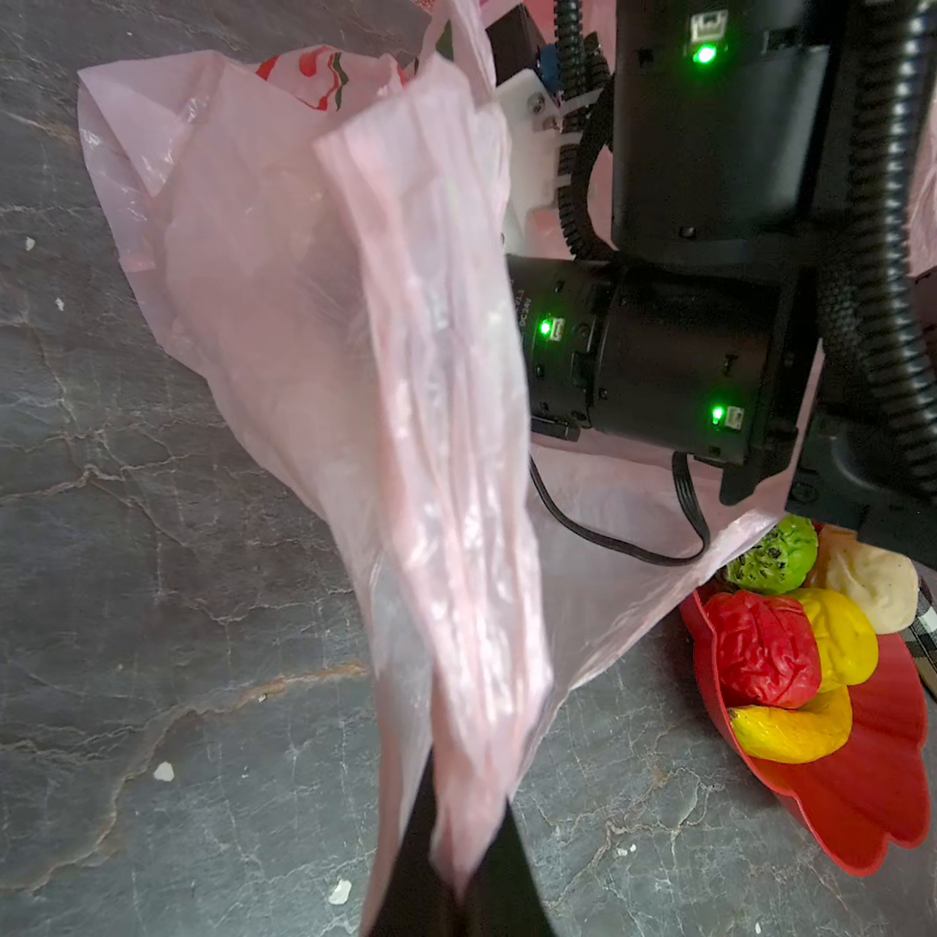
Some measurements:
Planning a pinch grasp on the red fruit located at (764, 635): how wide is it? Use cm. A rough figure will do. Digits only. Answer: 6
The red fruit located at (764, 635) — depth? Use cm. A rough figure will do. Digits only. Answer: 31
